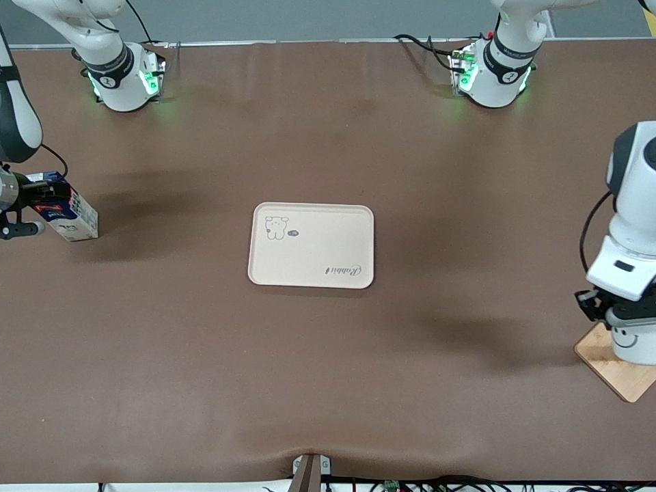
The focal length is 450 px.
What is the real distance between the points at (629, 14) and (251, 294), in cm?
267.0
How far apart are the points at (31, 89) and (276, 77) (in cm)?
72.0
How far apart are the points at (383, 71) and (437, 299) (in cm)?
68.6
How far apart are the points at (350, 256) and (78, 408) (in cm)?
71.4
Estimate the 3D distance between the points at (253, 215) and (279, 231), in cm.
8.0
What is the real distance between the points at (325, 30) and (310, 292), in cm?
182.1
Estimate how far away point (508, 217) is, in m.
1.143
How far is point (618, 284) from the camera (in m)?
0.576
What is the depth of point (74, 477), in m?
0.954
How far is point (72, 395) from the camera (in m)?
1.018
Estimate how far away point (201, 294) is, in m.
1.096
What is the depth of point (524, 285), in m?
1.085
